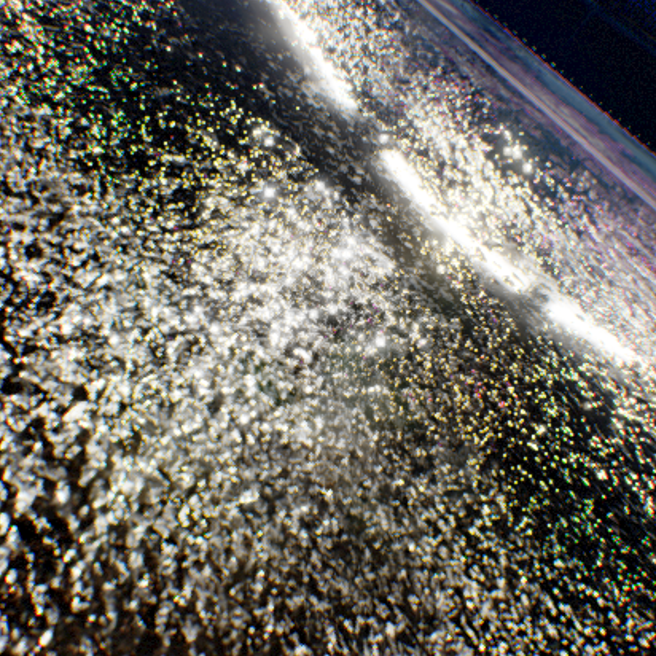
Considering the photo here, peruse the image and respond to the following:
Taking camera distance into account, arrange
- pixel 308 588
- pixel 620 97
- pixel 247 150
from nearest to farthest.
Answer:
pixel 308 588, pixel 247 150, pixel 620 97

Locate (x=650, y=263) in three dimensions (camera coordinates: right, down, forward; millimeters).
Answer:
(1819, -365, 2799)

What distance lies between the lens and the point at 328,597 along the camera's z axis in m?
0.60

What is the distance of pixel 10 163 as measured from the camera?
79cm

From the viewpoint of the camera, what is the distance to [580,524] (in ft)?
3.05

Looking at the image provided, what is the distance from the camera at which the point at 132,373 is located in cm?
66

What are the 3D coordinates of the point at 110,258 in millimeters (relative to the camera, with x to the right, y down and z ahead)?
(-322, -104, 767)

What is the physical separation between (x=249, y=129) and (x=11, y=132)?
0.58m

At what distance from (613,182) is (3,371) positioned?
15.6 feet

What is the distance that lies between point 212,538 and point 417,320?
0.67 meters

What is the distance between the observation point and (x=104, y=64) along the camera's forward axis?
1.12 m

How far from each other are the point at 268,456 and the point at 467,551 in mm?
332

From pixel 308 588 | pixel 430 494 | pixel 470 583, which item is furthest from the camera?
pixel 430 494

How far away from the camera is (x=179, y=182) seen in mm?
981

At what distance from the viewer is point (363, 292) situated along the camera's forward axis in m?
1.07

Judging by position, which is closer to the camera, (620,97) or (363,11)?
(363,11)

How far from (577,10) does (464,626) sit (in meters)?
13.3

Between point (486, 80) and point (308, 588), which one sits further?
point (486, 80)

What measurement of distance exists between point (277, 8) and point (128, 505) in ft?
7.49

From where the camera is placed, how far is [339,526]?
26.4 inches

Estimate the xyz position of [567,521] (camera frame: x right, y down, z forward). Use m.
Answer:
(0.43, 0.35, 0.92)

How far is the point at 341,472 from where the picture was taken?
0.73 m
